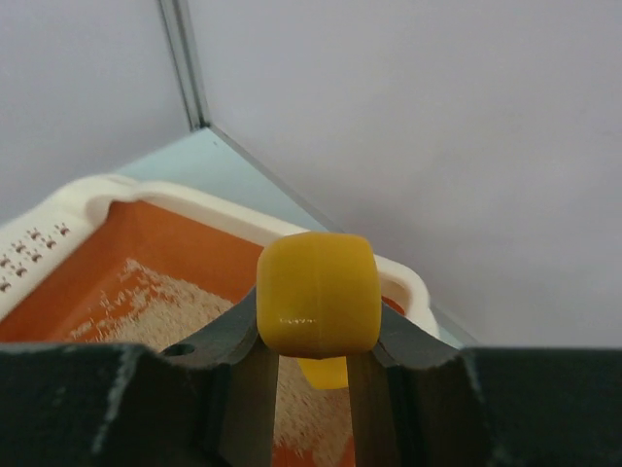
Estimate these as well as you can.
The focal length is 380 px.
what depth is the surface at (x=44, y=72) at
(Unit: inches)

17.8 inches or so.

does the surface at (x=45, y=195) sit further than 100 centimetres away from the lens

no

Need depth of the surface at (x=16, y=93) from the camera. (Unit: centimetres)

About 44.7 centimetres from the camera.

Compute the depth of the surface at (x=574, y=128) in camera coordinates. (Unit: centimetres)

About 23.1 centimetres from the camera.

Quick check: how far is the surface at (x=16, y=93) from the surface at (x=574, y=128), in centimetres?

My estimate is 56.8 centimetres.

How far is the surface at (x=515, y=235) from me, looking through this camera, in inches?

That's 12.0 inches.

